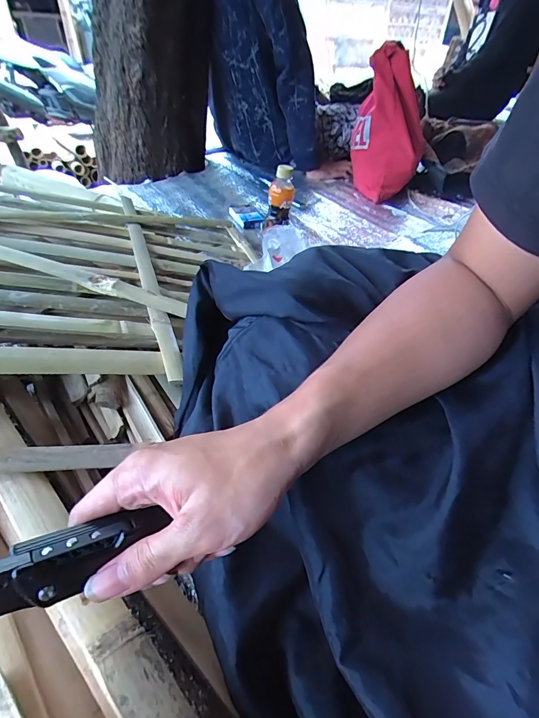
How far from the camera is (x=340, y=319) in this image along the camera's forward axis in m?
0.332

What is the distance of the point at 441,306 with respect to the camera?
298 mm

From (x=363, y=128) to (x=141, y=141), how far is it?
0.592 m

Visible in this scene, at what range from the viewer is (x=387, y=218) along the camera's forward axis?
1000 mm

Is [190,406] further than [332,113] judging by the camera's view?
No

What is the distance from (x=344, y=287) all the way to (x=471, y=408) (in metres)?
0.143

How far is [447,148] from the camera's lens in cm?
115.4

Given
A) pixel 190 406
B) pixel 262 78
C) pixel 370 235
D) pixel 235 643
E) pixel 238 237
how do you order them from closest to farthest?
pixel 235 643 < pixel 190 406 < pixel 238 237 < pixel 370 235 < pixel 262 78

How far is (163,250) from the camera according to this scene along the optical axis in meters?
0.628

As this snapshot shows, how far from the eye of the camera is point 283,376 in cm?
32.6

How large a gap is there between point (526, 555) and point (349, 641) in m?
0.145

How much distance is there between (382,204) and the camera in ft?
3.496

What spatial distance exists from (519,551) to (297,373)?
0.691 feet

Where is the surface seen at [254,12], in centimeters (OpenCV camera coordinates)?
(-3.5, -78.9, 89.1)

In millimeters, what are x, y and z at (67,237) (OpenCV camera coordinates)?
(-284, -171, 548)

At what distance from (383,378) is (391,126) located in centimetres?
100.2

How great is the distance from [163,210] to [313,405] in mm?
857

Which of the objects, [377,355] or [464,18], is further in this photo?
[464,18]

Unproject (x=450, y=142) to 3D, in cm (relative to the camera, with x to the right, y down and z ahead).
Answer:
(53.5, -63.9, 115.2)

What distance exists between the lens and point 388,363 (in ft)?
0.896

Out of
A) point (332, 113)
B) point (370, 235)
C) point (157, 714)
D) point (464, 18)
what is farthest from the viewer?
point (464, 18)

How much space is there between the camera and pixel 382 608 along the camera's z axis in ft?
0.915

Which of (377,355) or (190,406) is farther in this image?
(190,406)
